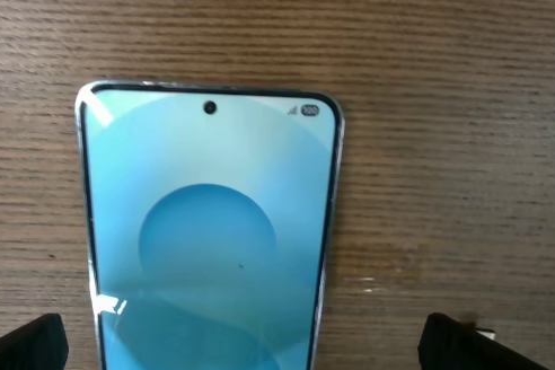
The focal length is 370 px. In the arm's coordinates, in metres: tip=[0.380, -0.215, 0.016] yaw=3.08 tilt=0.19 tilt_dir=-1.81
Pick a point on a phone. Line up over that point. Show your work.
Phone: pixel (209, 159)
Going straight down, the gripper lands at: (241, 298)
Gap right in the image ≈ -0.010 m
Gap up in the image ≈ 0.043 m
Image right, in the arm's axes = (cos(yaw), sin(yaw)) = (cos(3.08), sin(3.08)) = (-0.998, 0.062)
Image up, in the arm's axes = (-sin(yaw), cos(yaw)) = (-0.062, -0.998)
Move = gap right × image right + gap up × image up = -0.010 × (-0.998, 0.062) + 0.043 × (-0.062, -0.998) = (0.007, -0.044) m
Target = tip + move = (0.380, -0.215) + (0.007, -0.044) = (0.387, -0.259) m
Length of the move = √(0.007² + (-0.044)²) = 0.045 m
Lined up before moving (within 0.02 m)? 0.045 ≥ 0.02, so no
